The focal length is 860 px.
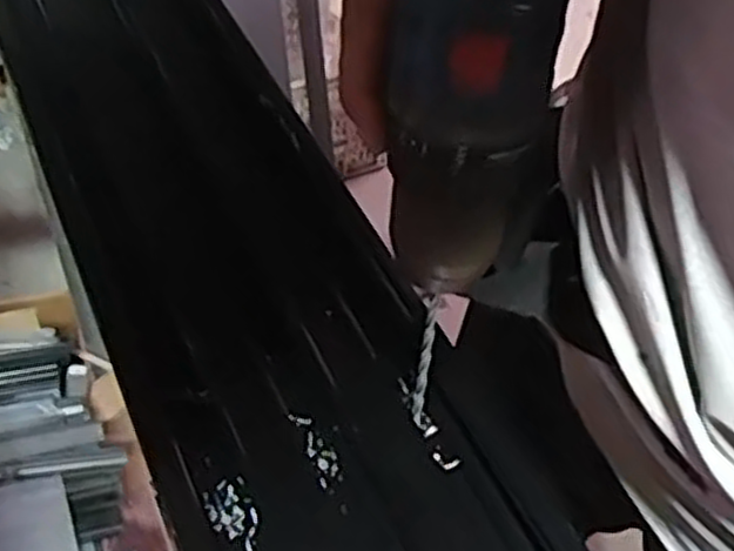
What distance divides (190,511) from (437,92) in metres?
0.196

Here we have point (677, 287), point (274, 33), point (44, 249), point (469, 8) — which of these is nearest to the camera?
point (469, 8)

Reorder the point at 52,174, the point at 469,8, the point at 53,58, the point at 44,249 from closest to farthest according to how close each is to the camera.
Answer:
the point at 469,8 → the point at 52,174 → the point at 53,58 → the point at 44,249

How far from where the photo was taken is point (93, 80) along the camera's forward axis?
0.532 meters

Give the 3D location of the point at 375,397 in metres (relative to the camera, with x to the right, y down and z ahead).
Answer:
(0.003, 0.054, 0.388)

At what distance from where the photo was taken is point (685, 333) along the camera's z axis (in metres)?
0.302

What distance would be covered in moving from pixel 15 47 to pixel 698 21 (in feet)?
1.409

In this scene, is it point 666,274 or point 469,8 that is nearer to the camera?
point 469,8

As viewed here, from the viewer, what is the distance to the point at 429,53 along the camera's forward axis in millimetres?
264

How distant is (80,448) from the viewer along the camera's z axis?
0.805 meters

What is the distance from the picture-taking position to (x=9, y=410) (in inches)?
32.26

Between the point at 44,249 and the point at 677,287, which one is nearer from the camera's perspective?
the point at 677,287

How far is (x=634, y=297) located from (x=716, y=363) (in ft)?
0.117

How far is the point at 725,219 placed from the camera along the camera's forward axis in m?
0.269

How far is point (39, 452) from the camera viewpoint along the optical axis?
792mm

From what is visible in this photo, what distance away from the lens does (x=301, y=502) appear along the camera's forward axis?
35.7 cm

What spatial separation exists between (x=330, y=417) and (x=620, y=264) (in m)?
0.142

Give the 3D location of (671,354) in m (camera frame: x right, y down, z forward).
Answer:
(0.105, 0.027, 0.310)

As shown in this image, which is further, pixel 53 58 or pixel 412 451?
pixel 53 58

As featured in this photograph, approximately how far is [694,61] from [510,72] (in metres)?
0.052

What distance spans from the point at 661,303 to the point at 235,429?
0.592 feet

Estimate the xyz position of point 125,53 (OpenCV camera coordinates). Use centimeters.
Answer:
(-15.8, -14.5, 54.9)

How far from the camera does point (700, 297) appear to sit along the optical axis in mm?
290
